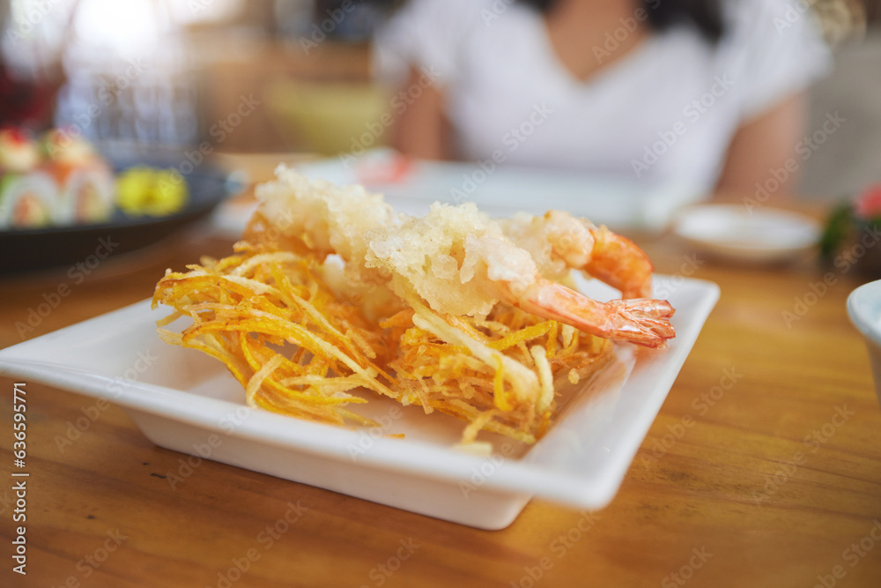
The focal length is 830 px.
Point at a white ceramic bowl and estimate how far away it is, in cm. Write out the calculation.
Position in the image: (747, 233)
Opposite edges: (673, 226), (819, 238)
Size in pixels = sqrt((819 - 673)^2 + (238 - 226)^2) = 146 px
Physical size: about 8.9 cm
Depth = focal length * physical size / size in pixels = 830 * 8.9 / 146 = 50.6 cm
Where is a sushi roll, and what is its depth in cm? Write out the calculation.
Position in the image: (78, 179)
Opposite edges: (55, 130), (98, 222)
Size in pixels = sqrt((98 - 55)^2 + (222 - 130)^2) = 102 px
Physical size: about 5.8 cm
Depth = focal length * physical size / size in pixels = 830 * 5.8 / 102 = 47.2 cm
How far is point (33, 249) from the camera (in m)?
0.37
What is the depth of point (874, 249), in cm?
44.7
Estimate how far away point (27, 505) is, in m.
0.25
